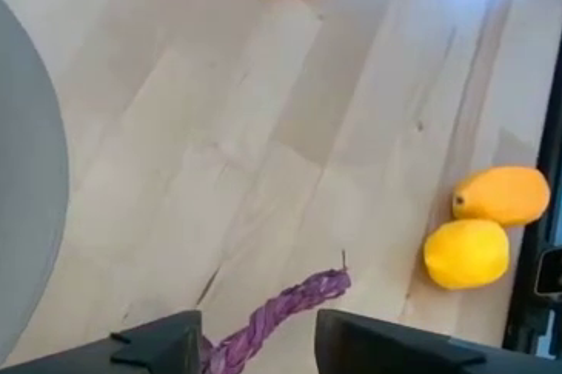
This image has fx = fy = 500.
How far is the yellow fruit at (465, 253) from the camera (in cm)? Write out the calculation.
Physical span ≈ 5.7 cm
Edge pixels: (424, 253), (508, 253)
Span in pixels = 508 - 424 = 84 px
Depth = focal length × physical span / span in pixels = 500 × 5.7 / 84 = 33.9 cm
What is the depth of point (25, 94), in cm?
30.0
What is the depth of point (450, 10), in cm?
48.3
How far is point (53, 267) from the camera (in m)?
0.280
